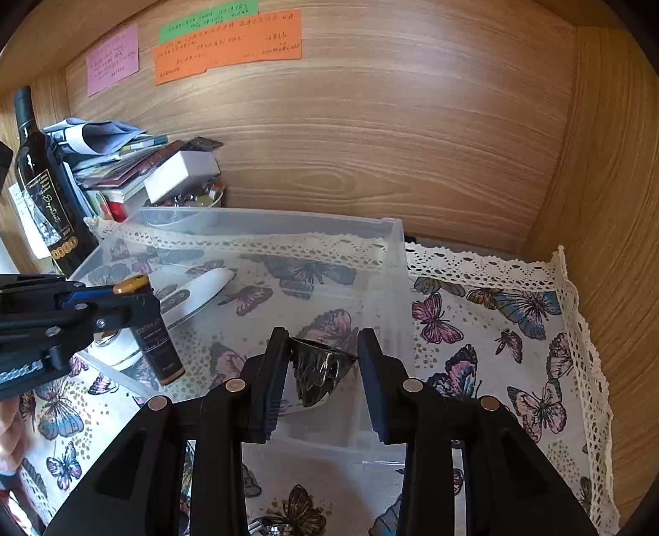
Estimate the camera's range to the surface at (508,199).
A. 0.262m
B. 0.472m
A
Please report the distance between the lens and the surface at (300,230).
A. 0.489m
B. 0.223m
B
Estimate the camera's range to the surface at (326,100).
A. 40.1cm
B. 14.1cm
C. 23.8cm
C
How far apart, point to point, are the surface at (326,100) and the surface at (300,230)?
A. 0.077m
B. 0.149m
B
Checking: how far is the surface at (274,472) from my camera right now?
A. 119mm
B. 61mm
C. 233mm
A
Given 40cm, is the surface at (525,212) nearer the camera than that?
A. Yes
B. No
A
